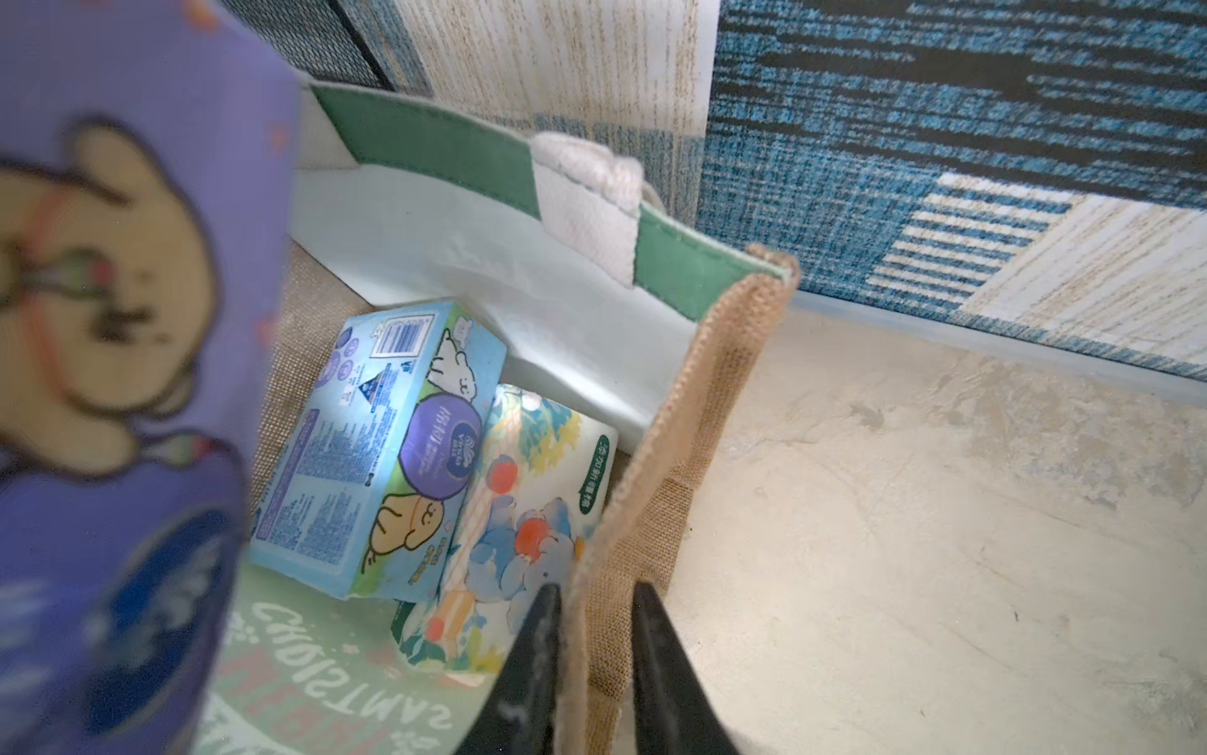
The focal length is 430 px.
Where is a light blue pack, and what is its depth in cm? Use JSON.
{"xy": [358, 509], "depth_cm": 20.2}
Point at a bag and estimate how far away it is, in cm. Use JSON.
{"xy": [425, 202], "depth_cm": 16.2}
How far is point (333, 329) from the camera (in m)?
0.253
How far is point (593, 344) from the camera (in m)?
0.187
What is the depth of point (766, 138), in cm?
27.0
